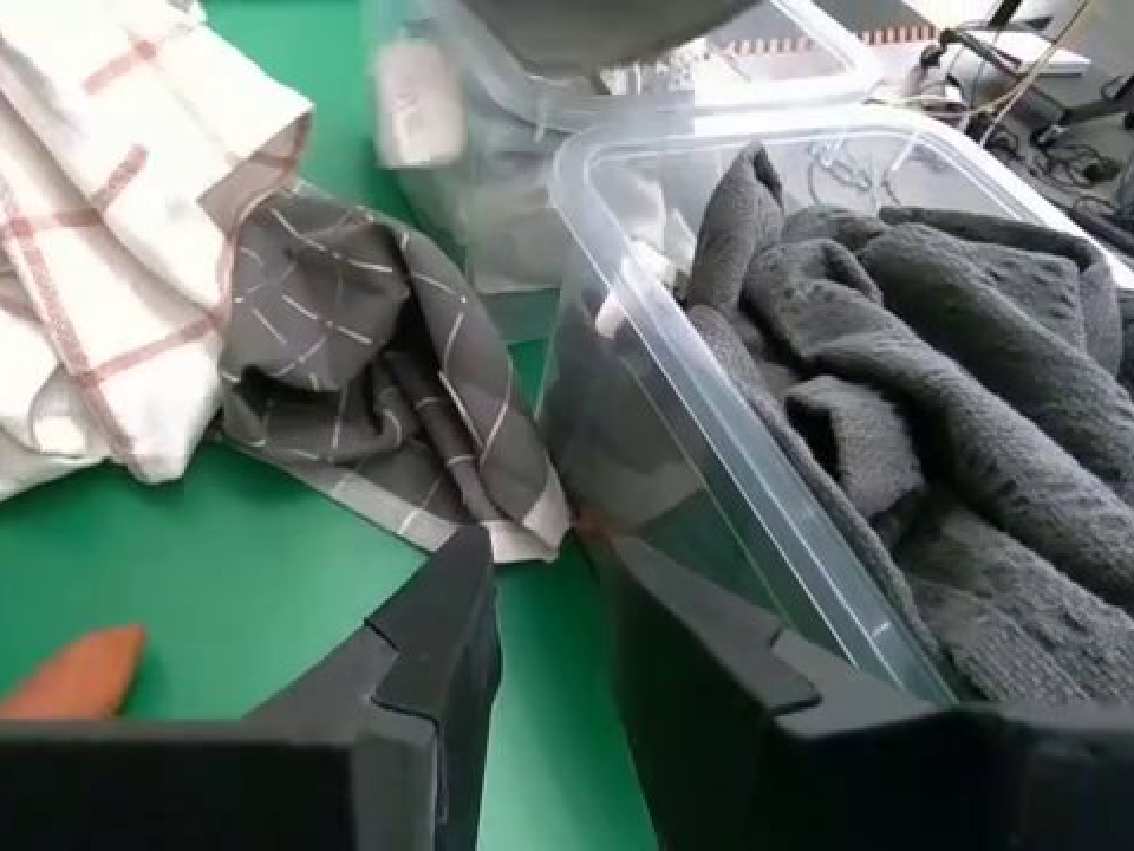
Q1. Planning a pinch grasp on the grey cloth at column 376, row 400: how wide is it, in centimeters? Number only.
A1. 14.4

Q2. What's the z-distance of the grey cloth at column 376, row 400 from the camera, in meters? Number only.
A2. 0.329

